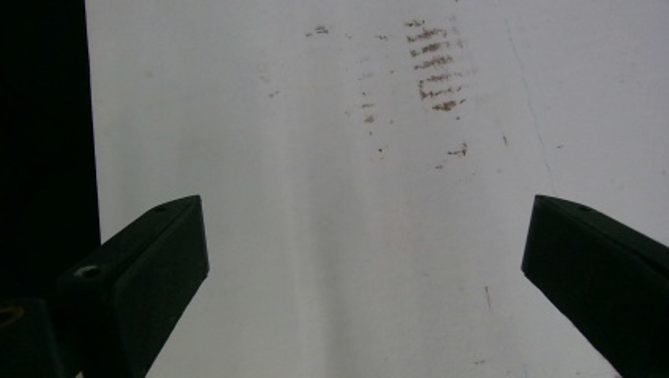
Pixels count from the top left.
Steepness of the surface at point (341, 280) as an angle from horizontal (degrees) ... 0
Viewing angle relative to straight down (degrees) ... 9
